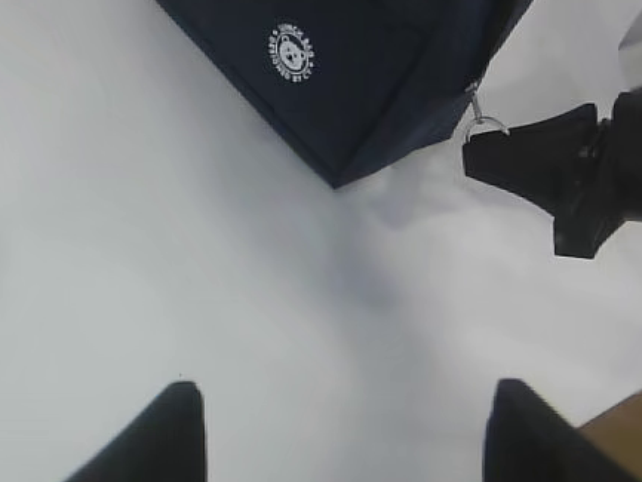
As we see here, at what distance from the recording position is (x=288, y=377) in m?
0.41

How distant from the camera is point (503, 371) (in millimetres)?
449

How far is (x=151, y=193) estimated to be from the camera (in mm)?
439

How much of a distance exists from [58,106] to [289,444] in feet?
0.81

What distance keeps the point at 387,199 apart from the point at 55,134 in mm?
210

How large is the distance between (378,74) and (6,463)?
0.27 meters

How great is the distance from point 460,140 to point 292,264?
6.53 inches

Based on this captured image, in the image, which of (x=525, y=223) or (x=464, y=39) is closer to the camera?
(x=464, y=39)

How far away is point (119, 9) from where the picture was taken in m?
0.50

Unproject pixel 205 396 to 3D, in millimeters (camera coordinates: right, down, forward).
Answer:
(-62, 83, 393)

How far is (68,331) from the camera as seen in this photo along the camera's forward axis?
39.0 cm

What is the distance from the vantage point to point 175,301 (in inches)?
16.22

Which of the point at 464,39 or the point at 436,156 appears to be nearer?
the point at 464,39

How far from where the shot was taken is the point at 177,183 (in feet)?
1.47

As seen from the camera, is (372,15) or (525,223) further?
(525,223)

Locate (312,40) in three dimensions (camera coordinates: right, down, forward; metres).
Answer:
(-0.005, -0.110, 0.403)

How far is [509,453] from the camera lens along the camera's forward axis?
4.12 inches

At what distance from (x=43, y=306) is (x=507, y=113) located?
35.4cm

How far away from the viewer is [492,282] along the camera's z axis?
47.6 cm

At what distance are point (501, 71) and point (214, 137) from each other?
241mm

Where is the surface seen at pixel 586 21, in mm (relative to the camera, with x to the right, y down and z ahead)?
(228, -188, 625)
